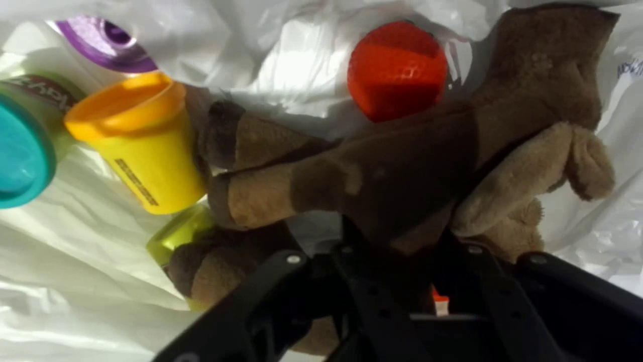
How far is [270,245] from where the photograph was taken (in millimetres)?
192

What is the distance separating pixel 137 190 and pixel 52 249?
4.32 inches

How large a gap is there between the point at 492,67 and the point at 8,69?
0.721 feet

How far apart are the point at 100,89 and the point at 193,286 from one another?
0.107m

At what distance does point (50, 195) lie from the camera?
0.207m

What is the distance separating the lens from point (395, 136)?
143 mm

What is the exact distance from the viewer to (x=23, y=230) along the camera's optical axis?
8.71 inches

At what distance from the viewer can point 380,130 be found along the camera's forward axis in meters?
0.152

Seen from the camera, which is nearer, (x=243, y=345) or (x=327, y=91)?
(x=243, y=345)

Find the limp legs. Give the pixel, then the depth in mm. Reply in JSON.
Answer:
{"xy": [261, 197], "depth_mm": 162}

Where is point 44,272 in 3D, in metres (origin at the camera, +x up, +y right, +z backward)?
(-0.057, -0.180, -0.238)

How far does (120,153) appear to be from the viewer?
6.01 inches

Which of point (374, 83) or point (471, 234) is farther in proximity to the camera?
point (374, 83)

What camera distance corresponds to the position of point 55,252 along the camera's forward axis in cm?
23.1

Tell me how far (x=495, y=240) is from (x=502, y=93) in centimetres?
5.6

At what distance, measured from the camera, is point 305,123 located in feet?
0.639

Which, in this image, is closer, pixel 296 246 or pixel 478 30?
pixel 478 30

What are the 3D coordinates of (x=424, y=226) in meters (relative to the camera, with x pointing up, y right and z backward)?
(-0.016, 0.038, -0.138)
